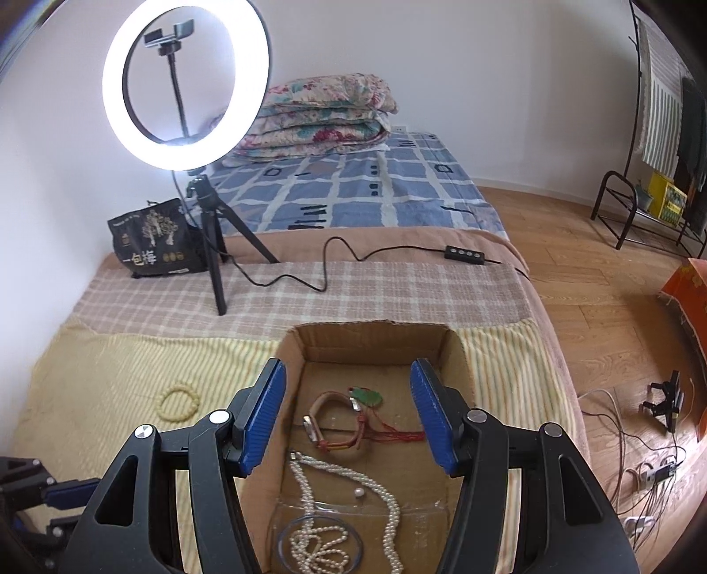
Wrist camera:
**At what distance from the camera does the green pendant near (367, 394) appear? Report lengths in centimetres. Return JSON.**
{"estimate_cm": 25.5}

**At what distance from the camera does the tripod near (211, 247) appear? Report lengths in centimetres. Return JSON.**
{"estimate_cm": 34.5}

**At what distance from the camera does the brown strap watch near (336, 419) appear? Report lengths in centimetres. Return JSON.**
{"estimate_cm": 24.3}

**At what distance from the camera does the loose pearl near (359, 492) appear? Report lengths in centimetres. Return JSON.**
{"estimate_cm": 18.9}

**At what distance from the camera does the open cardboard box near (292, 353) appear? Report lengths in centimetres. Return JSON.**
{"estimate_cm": 26.2}

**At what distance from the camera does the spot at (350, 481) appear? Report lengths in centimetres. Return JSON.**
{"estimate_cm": 19.9}

